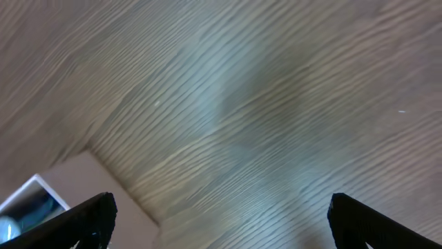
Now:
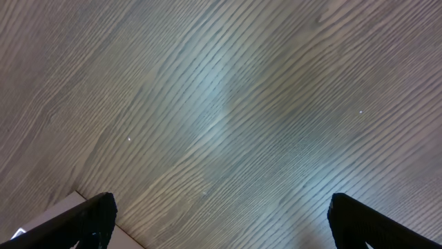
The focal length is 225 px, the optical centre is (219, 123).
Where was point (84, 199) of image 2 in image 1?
[97, 159]
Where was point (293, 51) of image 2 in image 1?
[348, 39]
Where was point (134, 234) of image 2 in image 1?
[144, 203]
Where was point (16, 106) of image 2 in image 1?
[40, 49]
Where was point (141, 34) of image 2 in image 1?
out of view
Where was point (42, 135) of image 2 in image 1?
[63, 84]
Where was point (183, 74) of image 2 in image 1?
[228, 43]
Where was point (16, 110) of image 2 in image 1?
[40, 53]
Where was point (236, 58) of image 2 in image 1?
[288, 36]
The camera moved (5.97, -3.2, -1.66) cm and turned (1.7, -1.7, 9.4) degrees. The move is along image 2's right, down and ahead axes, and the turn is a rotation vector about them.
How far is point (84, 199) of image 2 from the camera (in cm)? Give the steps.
Same point in image 1: (97, 159)
Lens distortion: small
With the camera's turn undone = (97, 159) rotated by (-1.7, 1.7, -9.4) degrees = (113, 184)
Parallax in x = 113 − 84 = 29 px
Pixels from centre = 113 − 219 = -106 px
Depth = (focal length × move right − pixels from centre × move ahead) / parallax = (225 × 5.97 − (-106) × (-1.66)) / 29 = (1343.25 − 175.96) / 29 = 1167.29 / 29 = 40.3 cm
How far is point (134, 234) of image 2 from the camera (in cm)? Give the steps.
Same point in image 1: (144, 203)
Lens distortion: small
With the camera's turn undone = (144, 203) rotated by (-1.7, 1.7, -9.4) degrees = (165, 221)
Parallax in x = 165 − 134 = 31 px
Pixels from centre = 165 − 219 = -54 px
Depth = (focal length × move right − pixels from centre × move ahead) / parallax = (225 × 5.97 − (-54) × (-1.66)) / 31 = (1343.25 − 89.64) / 31 = 1253.61 / 31 = 40.4 cm
